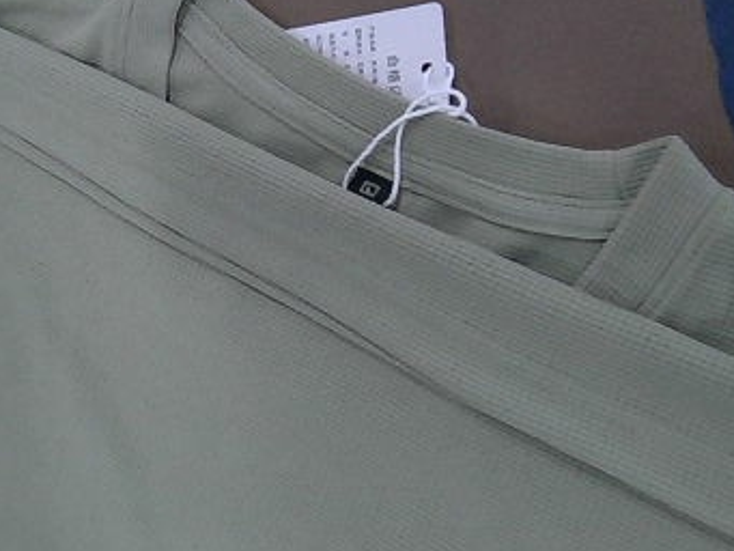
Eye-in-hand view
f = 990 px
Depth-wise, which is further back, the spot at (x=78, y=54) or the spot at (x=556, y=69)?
The spot at (x=78, y=54).

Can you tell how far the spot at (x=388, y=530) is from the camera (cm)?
Approx. 33.0 cm.

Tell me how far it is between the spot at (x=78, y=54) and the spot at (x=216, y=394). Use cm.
Approx. 13.3 cm.

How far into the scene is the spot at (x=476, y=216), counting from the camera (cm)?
Approx. 31.5 cm.

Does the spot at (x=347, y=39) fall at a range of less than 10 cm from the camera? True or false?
False.

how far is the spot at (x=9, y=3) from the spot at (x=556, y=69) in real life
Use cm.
Approx. 20.2 cm.

